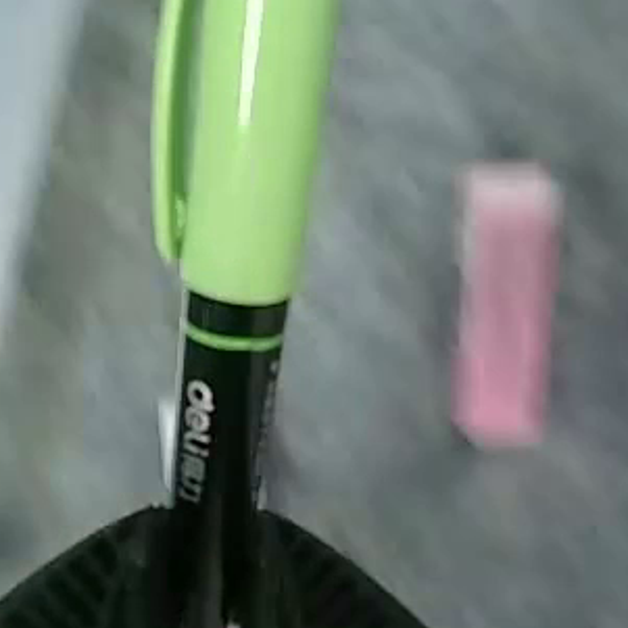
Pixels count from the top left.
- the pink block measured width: 0.02 m
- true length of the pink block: 0.07 m
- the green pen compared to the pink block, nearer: the green pen
